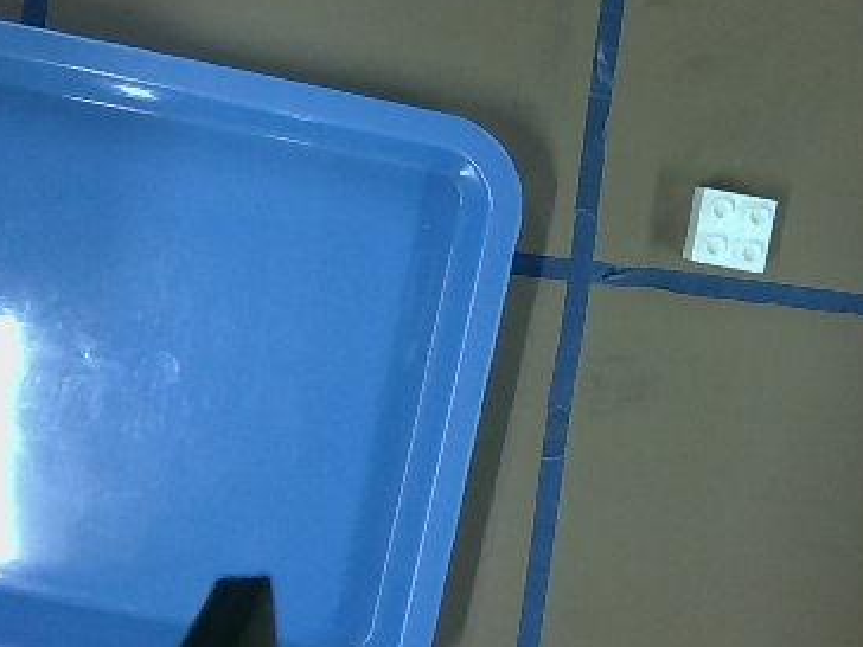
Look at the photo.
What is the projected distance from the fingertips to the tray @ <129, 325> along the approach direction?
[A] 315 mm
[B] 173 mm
A
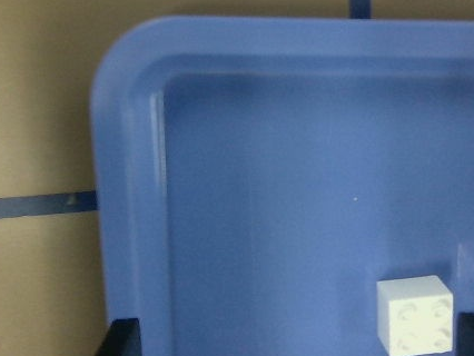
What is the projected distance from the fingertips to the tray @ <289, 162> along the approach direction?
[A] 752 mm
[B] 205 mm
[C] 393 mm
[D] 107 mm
D
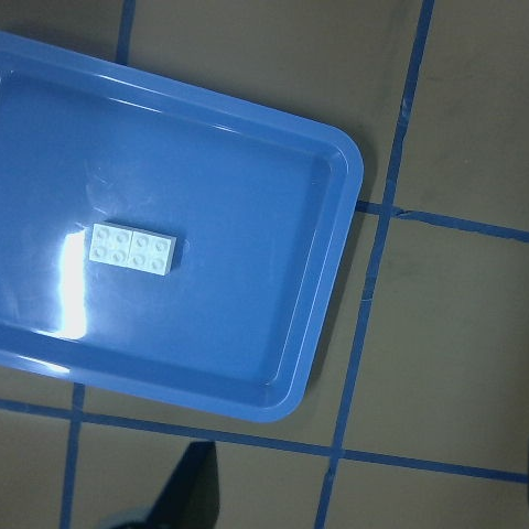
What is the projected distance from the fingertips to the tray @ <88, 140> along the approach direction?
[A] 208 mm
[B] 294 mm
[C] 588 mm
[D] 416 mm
B
